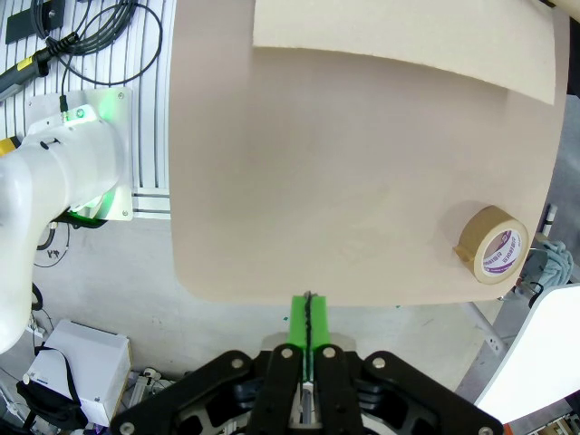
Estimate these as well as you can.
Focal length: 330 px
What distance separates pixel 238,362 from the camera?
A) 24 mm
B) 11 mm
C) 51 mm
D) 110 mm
D) 110 mm
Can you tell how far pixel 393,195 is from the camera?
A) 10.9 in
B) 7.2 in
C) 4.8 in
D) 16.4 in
D) 16.4 in
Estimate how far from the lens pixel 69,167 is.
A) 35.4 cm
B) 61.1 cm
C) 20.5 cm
A) 35.4 cm
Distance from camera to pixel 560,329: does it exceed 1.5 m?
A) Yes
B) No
B) No
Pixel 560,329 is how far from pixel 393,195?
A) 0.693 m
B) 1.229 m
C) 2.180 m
A) 0.693 m
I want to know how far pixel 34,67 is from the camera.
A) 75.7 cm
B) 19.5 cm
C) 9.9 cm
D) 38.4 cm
D) 38.4 cm
